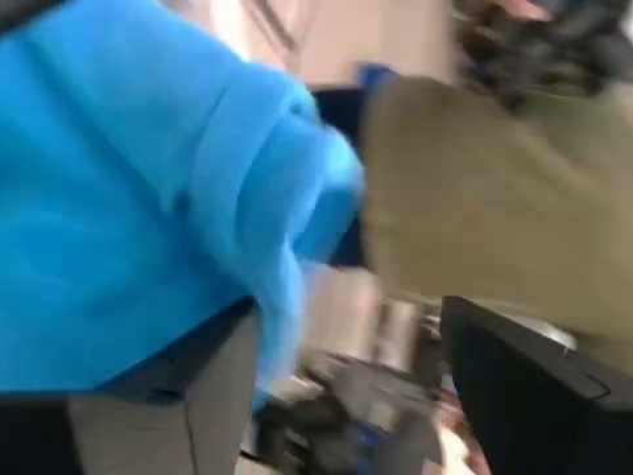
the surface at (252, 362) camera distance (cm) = 9.3
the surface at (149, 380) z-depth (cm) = 6.3
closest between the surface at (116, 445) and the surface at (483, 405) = surface at (116, 445)
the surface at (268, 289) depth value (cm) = 9.8
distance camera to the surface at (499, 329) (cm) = 8.3
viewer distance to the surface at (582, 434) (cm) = 5.9
